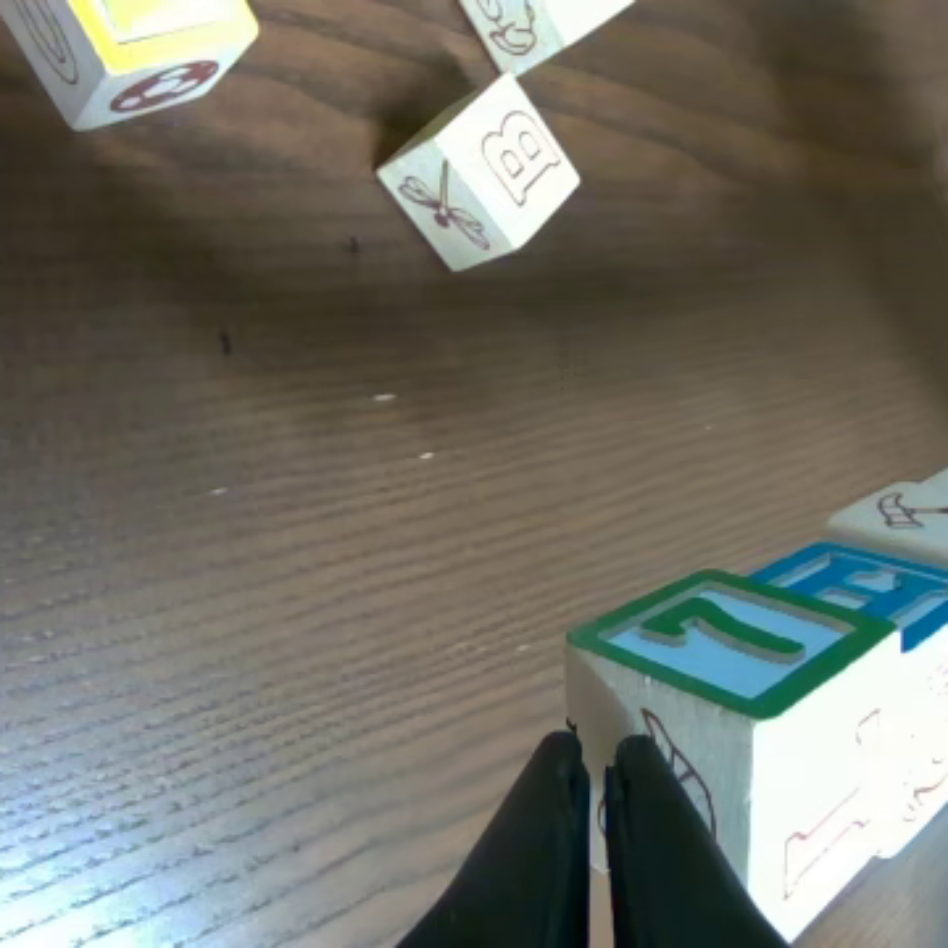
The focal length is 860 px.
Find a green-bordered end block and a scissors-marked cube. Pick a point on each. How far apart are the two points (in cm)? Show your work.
Green-bordered end block: at (728, 635), depth: about 10.2 cm
Scissors-marked cube: at (480, 175), depth: about 18.8 cm
Difference across the image: about 9.5 cm
Depth difference = 18.8 - 10.2 = 8.6 cm
Distance = sqrt(difference across the image^2 + depth difference^2) = sqrt(9.5^2 + 8.6^2) = 12.8 cm
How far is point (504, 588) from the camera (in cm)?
22.8
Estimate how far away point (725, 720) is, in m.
0.087
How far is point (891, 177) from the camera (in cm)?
37.1
